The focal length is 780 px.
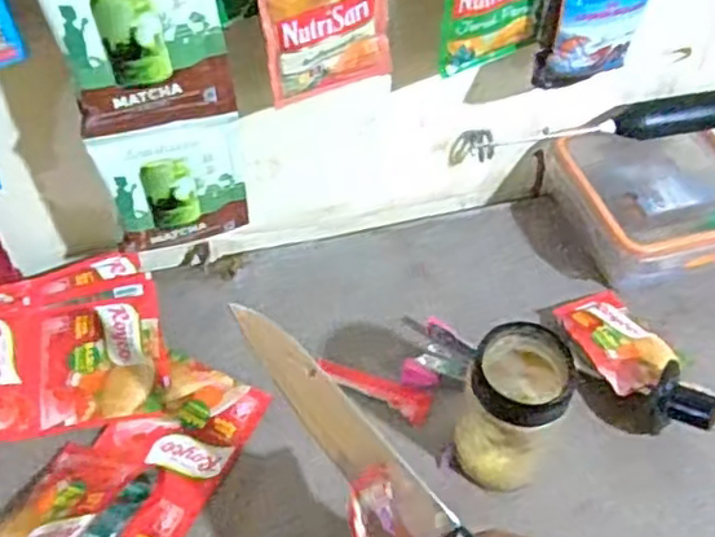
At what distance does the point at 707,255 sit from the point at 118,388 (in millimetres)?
401

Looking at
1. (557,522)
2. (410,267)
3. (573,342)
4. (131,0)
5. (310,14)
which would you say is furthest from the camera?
(410,267)

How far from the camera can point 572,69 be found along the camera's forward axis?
475 mm

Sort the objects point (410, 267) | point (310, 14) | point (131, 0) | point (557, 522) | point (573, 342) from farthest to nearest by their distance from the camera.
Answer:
point (410, 267), point (573, 342), point (557, 522), point (310, 14), point (131, 0)

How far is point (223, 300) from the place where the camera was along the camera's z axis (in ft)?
1.81

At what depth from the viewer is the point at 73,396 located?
1.627 feet

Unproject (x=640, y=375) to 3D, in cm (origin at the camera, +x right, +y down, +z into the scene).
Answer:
(18.0, 6.7, 49.8)

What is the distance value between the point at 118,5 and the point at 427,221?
0.31m

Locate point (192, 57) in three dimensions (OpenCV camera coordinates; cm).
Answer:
(-8.4, -10.8, 39.2)

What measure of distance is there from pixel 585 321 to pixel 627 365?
0.140 ft

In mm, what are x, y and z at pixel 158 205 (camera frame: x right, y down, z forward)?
(-117, -38, 457)

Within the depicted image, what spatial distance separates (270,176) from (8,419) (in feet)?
0.74

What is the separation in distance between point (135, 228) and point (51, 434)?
139 millimetres

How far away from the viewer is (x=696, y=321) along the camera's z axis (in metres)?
0.53

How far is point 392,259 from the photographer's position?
579 millimetres

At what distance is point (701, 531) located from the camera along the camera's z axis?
0.46 metres

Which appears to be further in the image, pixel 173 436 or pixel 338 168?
pixel 338 168

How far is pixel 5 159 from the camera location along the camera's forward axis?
0.48 m

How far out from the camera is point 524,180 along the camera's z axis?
0.64 metres

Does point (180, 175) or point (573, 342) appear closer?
point (180, 175)

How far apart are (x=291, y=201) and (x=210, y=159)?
0.12 meters

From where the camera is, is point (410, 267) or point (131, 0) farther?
point (410, 267)

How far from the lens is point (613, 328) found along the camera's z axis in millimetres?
529
